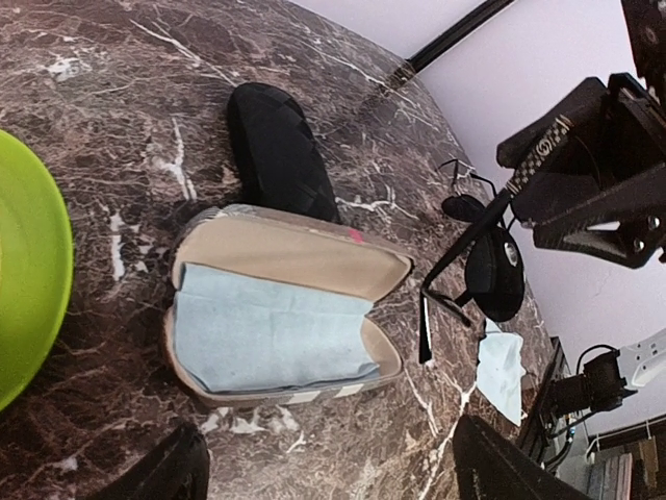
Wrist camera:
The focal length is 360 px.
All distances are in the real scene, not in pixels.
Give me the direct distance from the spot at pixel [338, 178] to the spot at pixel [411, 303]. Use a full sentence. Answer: Measured point to point, the spot at pixel [338, 178] and the spot at pixel [411, 303] are 136 mm apart.
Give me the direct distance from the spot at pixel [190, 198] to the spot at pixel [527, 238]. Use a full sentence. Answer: Measured point to point, the spot at pixel [190, 198] and the spot at pixel [527, 238] are 707 mm apart.
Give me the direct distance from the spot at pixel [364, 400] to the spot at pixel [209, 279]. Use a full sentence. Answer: Measured point to point, the spot at pixel [364, 400] and the spot at pixel [209, 279] are 143 mm apart.
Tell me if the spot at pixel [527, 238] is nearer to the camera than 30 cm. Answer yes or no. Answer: no
